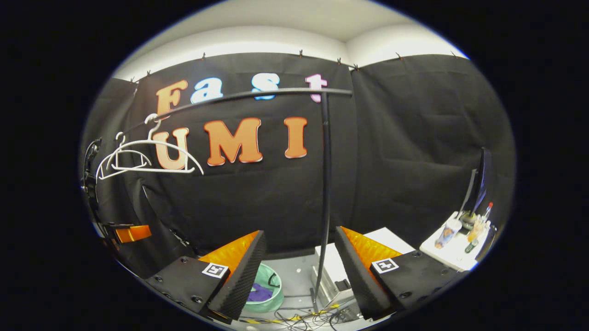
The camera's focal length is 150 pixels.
measured depth of the spot at (394, 212): 96 centimeters
camera distance the spot at (336, 197) minus the spot at (195, 140): 40 centimeters
the spot at (307, 161) distance to camera: 107 centimeters
closer to viewer the spot at (241, 103) vs the spot at (313, 222): The spot at (241, 103)
the spot at (310, 80) camera distance: 100 centimeters
real distance the spot at (195, 140) to the spot at (241, 103): 42 centimeters
line length the spot at (310, 80) to the spot at (313, 222): 138 centimeters
